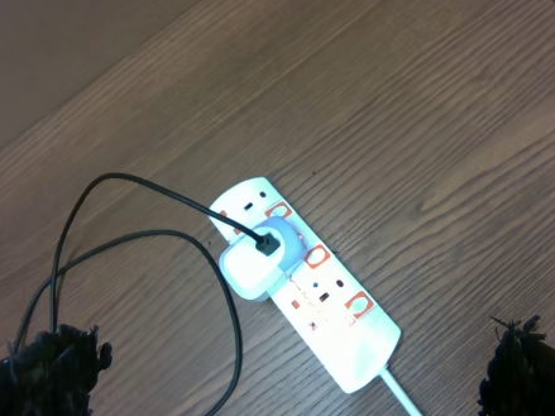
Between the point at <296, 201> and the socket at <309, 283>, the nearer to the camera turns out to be the socket at <309, 283>.
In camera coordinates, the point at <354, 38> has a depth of 0.444 m.
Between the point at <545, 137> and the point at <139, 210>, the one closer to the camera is the point at <545, 137>.
